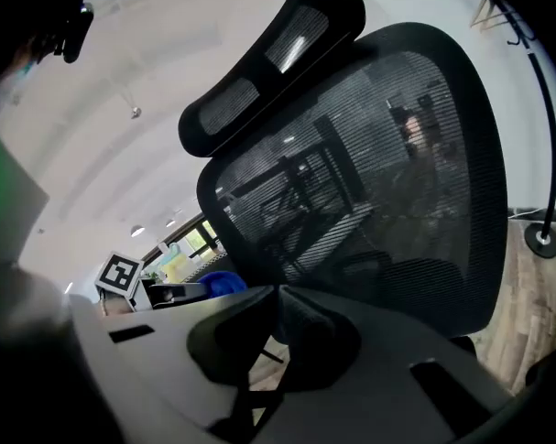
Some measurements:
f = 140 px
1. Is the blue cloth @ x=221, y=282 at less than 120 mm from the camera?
no
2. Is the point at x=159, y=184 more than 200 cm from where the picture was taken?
yes
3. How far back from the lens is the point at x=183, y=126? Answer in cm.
roughly 20 cm
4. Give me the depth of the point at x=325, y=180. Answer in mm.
roughly 180 mm
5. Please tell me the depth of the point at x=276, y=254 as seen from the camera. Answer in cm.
roughly 25 cm
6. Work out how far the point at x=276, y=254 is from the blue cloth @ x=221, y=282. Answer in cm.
roughly 13 cm
